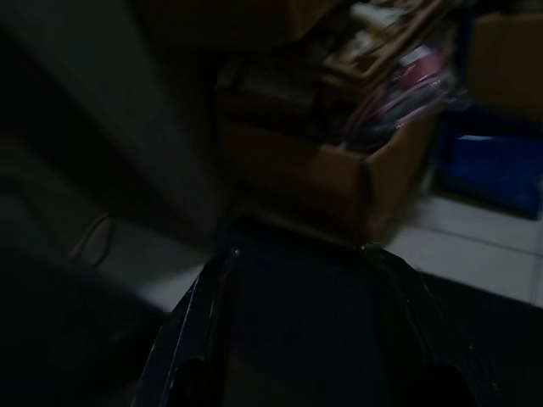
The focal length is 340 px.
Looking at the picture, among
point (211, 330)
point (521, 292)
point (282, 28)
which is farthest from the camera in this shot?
point (521, 292)

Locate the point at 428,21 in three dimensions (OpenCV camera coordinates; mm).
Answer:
(285, -327, 627)

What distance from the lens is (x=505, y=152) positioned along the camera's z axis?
0.86 m

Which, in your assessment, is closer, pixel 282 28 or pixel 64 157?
pixel 282 28

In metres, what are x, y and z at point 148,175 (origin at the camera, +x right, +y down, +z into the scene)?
(-0.284, -0.056, 0.780)

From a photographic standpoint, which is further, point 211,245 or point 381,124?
point 211,245

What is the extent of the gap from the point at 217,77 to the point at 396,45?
1.308ft

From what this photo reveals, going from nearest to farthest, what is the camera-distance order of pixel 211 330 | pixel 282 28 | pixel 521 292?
pixel 211 330 → pixel 282 28 → pixel 521 292

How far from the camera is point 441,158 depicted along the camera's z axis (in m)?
0.88

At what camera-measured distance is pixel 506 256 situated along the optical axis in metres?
0.81

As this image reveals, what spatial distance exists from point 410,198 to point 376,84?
0.43 m

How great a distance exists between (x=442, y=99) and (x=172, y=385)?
71.1cm

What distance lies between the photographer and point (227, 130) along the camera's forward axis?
0.81 m

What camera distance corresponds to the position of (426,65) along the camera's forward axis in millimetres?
620

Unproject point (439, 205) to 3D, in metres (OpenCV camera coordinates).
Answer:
(0.440, 0.016, 0.909)

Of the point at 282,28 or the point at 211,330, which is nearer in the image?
the point at 211,330

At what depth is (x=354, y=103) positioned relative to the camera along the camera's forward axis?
2.051 feet

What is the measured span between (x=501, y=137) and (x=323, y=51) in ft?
1.80

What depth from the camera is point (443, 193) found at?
3.030 ft

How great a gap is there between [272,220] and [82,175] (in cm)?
50.4

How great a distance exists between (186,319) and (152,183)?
2.507ft

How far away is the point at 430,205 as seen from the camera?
36.02 inches

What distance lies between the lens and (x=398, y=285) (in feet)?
0.27
